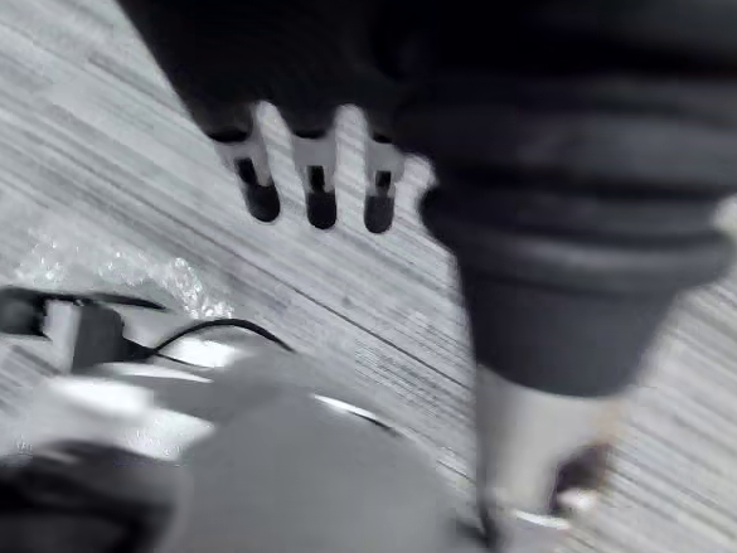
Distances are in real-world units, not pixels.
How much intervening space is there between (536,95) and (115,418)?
196 mm

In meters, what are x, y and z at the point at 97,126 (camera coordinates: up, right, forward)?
(0.218, -0.397, 0.569)

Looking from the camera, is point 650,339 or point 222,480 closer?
point 650,339

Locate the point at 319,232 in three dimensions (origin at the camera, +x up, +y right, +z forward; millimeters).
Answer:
(66, -76, 584)

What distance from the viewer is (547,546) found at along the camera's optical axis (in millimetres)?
89

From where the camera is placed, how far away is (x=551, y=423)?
0.06m

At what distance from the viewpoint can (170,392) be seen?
0.570 ft

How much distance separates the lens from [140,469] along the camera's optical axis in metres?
0.12

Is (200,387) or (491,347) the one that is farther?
(200,387)

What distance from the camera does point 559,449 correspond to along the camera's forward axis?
60 mm

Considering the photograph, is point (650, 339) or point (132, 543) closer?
point (650, 339)

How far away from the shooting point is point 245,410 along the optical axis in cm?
19.6

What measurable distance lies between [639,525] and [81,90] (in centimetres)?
105.3

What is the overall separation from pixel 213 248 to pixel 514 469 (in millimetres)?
557

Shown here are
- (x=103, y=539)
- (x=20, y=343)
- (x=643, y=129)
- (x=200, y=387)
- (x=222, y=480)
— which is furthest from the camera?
(x=20, y=343)

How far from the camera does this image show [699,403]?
60.8cm

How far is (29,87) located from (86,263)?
11.22 inches

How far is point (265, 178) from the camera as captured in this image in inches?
6.01

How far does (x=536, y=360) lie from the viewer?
0.06 m

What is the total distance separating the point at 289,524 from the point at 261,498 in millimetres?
12

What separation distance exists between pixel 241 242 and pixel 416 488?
1.596 ft

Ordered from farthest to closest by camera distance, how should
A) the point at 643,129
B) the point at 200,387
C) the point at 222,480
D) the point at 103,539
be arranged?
the point at 200,387, the point at 222,480, the point at 103,539, the point at 643,129

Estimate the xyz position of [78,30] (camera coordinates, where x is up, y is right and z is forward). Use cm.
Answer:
(37.4, -44.3, 59.9)
